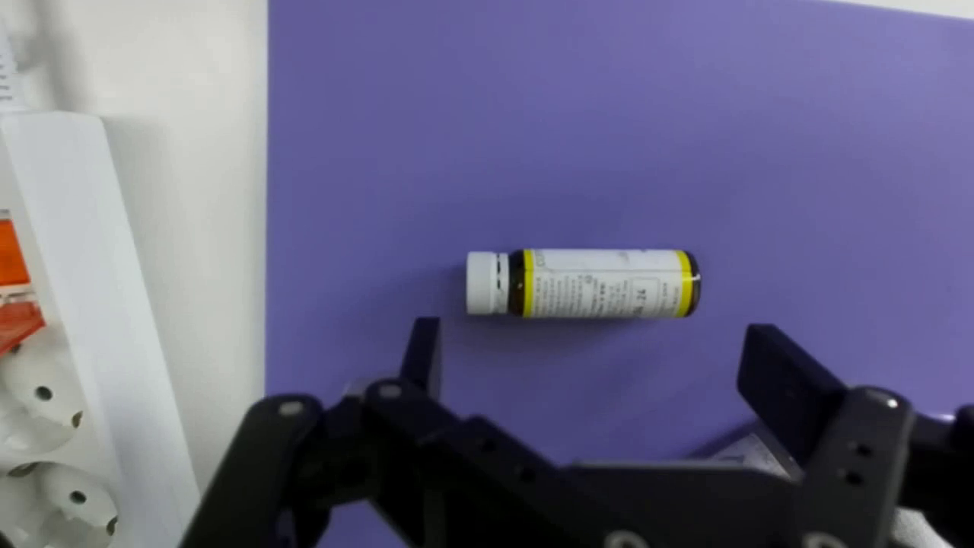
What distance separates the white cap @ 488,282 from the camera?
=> Close to 18.9cm.
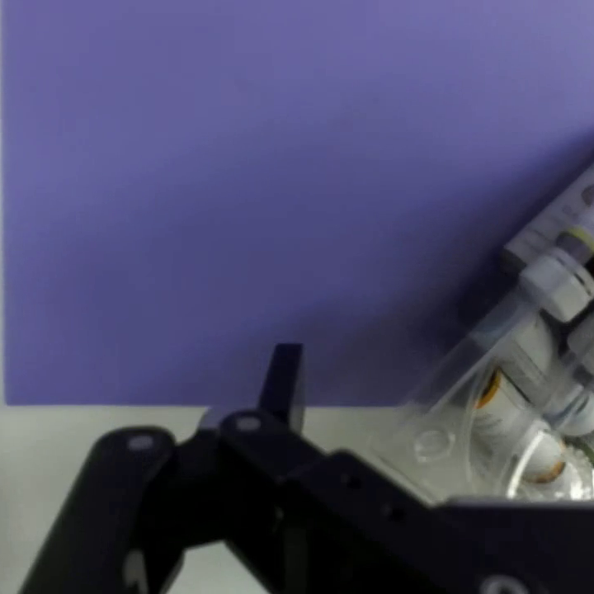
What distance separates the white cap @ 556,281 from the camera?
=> Close to 18.6cm.
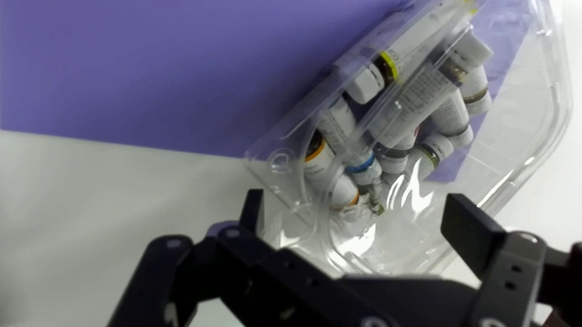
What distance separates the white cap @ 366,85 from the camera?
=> Close to 17.4cm.
